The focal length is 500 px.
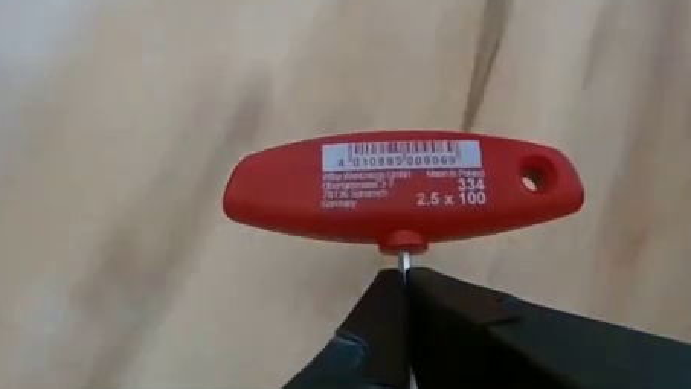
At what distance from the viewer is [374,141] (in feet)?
0.350

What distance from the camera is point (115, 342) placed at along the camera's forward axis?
6.00 inches

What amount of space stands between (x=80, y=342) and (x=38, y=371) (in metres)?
0.014

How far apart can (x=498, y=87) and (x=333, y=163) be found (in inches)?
3.96

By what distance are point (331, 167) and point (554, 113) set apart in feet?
0.348

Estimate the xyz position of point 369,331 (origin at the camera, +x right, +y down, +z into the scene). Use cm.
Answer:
(0.4, 2.0, 7.0)

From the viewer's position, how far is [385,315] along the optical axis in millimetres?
78

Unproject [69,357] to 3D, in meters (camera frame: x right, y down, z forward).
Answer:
(-0.084, 0.050, 0.151)

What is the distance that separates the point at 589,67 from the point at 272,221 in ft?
0.463

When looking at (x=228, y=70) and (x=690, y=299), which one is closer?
(x=690, y=299)

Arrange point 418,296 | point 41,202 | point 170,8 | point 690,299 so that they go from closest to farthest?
point 418,296, point 690,299, point 41,202, point 170,8

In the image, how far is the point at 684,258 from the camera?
0.149 m

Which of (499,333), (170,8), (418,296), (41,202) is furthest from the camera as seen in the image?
(170,8)

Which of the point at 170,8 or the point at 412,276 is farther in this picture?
the point at 170,8

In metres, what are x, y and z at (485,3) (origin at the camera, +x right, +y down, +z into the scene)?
(0.057, -0.077, 0.199)

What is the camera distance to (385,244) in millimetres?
104

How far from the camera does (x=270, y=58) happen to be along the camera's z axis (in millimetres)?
195

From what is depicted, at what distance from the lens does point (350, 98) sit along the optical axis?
185mm

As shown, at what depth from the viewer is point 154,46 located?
203mm

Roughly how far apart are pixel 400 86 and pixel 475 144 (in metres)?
0.086

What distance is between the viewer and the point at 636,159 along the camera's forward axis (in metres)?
0.165

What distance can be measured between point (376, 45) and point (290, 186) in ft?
0.349

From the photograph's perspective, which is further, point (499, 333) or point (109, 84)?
point (109, 84)
